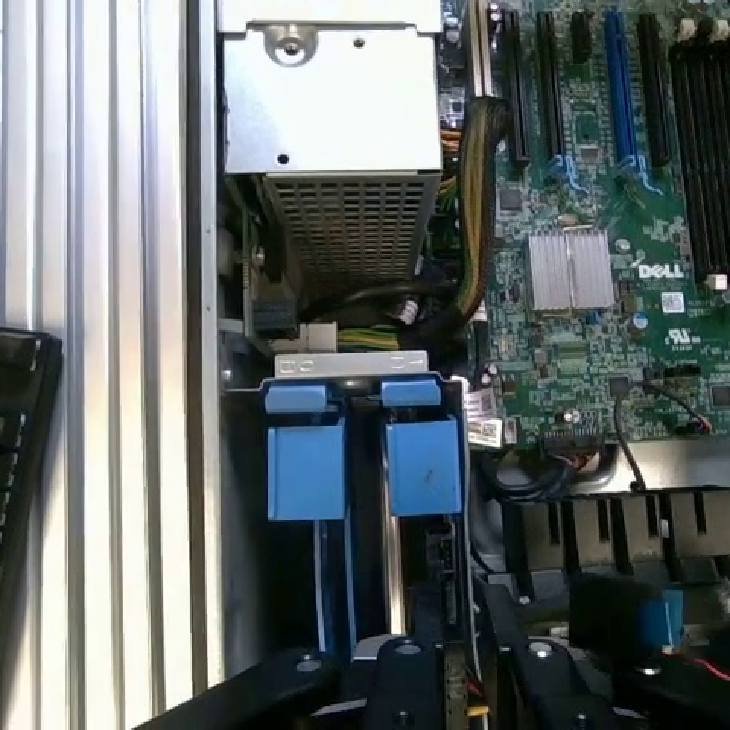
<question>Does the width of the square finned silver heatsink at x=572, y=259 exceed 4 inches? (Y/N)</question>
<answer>N</answer>
